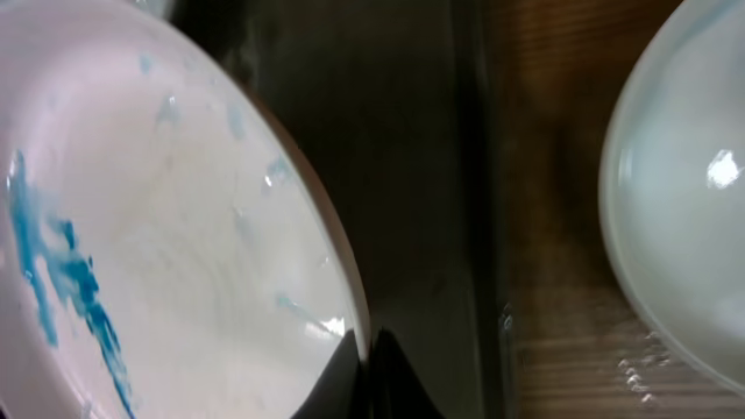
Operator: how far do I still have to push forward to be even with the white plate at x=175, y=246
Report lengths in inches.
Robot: About 1.7 inches
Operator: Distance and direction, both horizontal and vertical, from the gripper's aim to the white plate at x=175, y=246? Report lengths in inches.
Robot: Left 2.7 inches / up 0.1 inches
